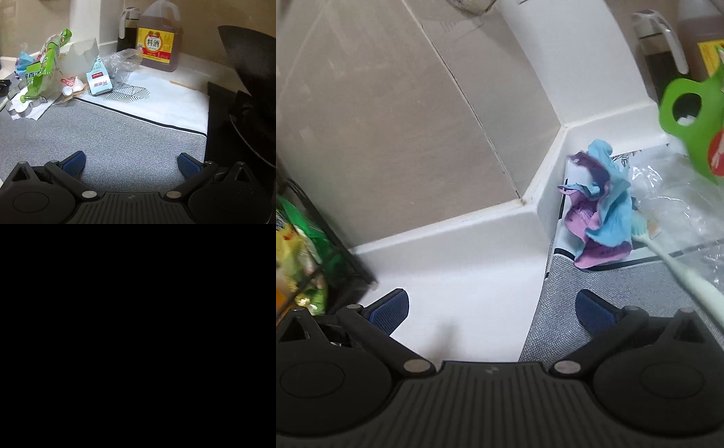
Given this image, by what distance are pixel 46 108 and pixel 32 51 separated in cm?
31.8

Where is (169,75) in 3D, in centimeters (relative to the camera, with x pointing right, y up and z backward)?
(9.5, 11.2, -41.9)

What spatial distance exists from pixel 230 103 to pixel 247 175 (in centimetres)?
30.4

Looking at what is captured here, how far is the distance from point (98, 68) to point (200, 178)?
0.771ft

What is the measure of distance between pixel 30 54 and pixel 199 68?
58.8cm

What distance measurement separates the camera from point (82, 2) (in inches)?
14.82

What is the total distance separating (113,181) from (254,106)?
0.29 meters

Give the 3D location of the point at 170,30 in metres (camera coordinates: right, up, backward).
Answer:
(0.097, 0.237, -0.361)

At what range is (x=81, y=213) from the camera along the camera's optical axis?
1.59 inches

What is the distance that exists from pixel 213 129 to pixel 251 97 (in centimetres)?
10.8

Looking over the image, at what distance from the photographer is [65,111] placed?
20.1cm

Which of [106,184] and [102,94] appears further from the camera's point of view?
[102,94]

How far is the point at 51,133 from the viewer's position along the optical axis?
0.15 meters

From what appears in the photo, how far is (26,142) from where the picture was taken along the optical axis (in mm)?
135

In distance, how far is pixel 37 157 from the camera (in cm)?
12.1

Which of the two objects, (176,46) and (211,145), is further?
(176,46)

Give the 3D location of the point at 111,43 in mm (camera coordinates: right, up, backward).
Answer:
(-100, 260, -495)

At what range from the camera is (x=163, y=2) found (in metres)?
0.34

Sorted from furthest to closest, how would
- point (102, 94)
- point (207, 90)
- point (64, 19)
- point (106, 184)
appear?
point (64, 19)
point (207, 90)
point (102, 94)
point (106, 184)

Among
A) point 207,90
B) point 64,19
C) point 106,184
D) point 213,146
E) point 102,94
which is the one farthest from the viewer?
point 64,19

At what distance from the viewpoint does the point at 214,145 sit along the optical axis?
0.623 ft

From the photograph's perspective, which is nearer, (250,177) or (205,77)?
(250,177)

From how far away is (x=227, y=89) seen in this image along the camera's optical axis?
389 millimetres
